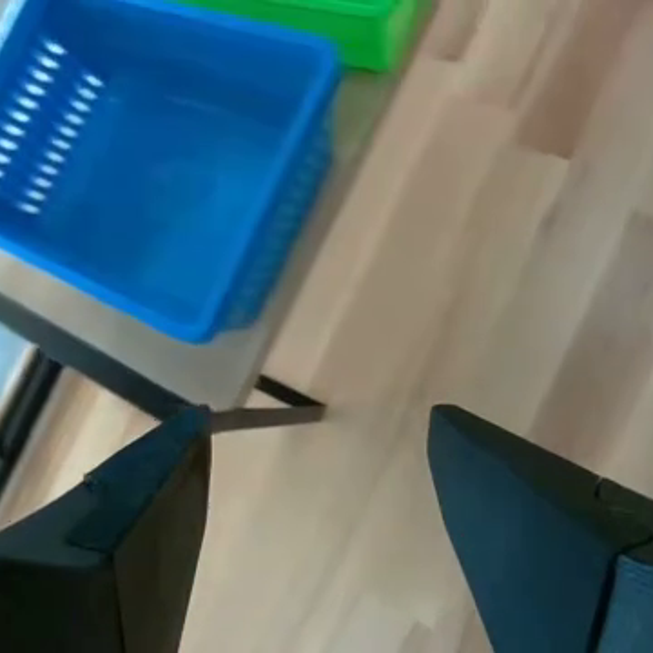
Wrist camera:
Prompt: How far is the blue basket @ column 136, row 173 beyond where the jaws currently end, along the gripper axis?
Response: 190 millimetres.

Prompt: What's the lateral misalignment of the blue basket @ column 136, row 173 relative to the jaws?
Response: 77 millimetres to the left.

